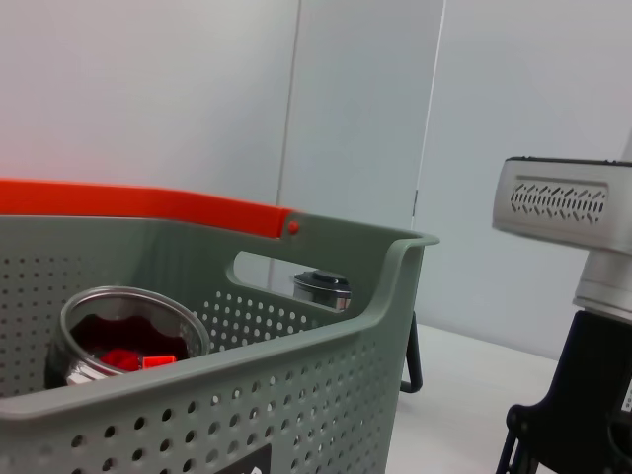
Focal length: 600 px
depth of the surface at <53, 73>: 42 cm.
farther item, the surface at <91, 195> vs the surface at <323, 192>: The surface at <323, 192>.
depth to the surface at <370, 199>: 83 cm.
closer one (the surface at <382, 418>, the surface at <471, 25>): The surface at <382, 418>.
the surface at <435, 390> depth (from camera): 66 cm.
